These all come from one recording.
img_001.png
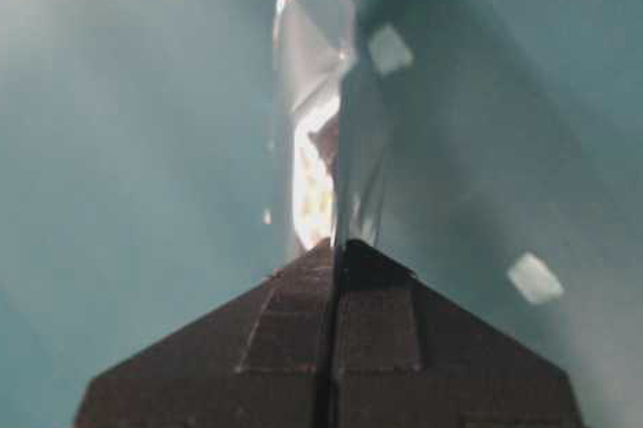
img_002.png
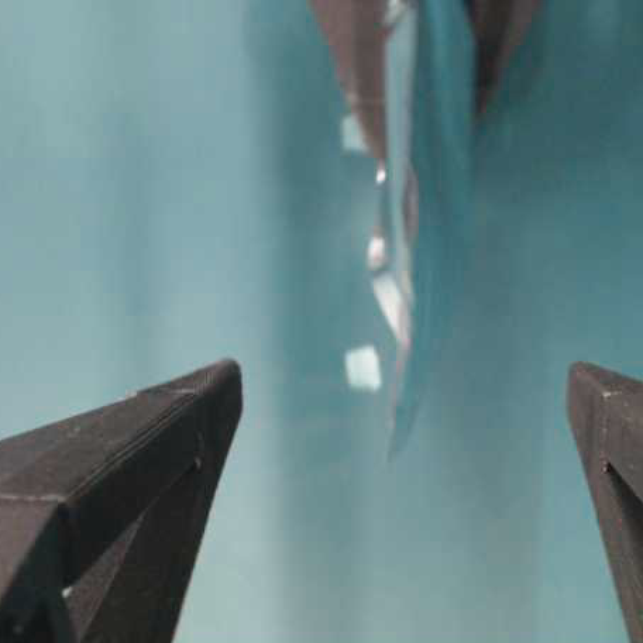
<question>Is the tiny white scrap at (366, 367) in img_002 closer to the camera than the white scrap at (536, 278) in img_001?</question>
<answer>No.</answer>
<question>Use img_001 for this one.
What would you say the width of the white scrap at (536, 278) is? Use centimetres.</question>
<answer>1.3 cm.</answer>
